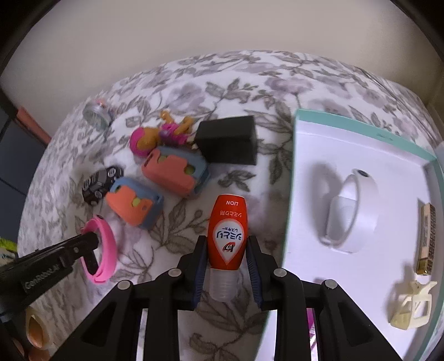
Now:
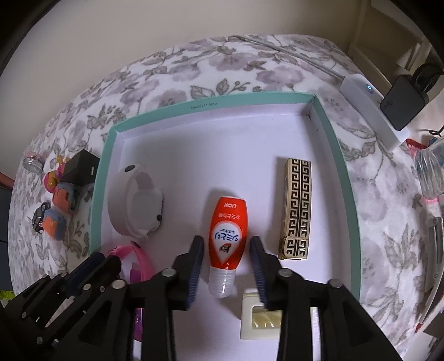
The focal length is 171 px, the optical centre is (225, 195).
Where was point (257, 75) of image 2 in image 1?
[393, 120]
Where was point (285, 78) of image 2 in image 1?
[409, 130]
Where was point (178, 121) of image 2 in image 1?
[359, 139]
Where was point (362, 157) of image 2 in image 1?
out of view
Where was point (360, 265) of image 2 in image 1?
out of view
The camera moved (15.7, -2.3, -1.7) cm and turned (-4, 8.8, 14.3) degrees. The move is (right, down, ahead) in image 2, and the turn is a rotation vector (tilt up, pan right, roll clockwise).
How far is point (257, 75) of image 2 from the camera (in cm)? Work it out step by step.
Match in image 1: (393, 120)
Lens distortion: too large to triangulate
Depth by eye: about 18.8 cm
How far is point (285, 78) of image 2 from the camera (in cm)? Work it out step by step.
Match in image 1: (409, 130)
Lens distortion: too large to triangulate
Depth by eye: about 18.1 cm
